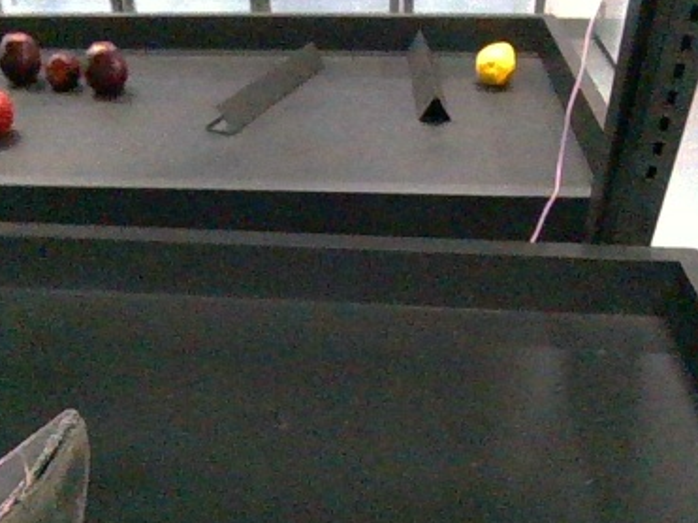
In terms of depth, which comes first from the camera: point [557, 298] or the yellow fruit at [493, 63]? That's point [557, 298].
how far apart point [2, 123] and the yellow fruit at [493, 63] I'd say 81.9 centimetres.
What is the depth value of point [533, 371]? Point [533, 371] sits about 71.0 centimetres away.
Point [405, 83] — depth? Approximately 134.8 centimetres.
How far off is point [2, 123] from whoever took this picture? About 116.5 centimetres.
